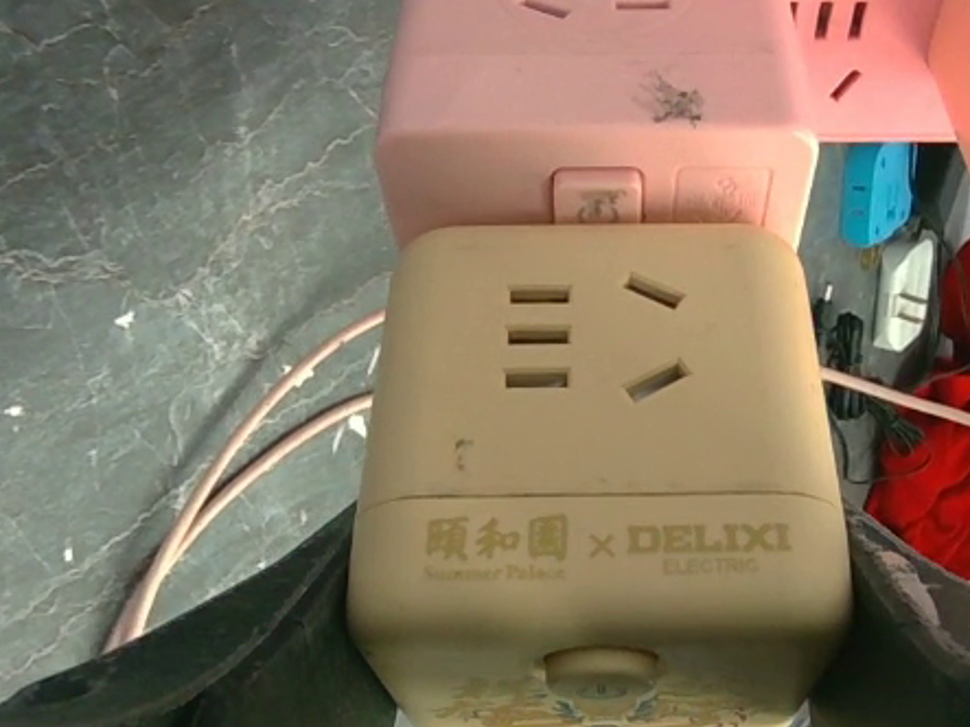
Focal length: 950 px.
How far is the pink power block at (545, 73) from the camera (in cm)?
12.6
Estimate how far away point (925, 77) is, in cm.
18.0
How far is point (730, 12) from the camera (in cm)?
13.1
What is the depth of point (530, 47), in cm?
12.6
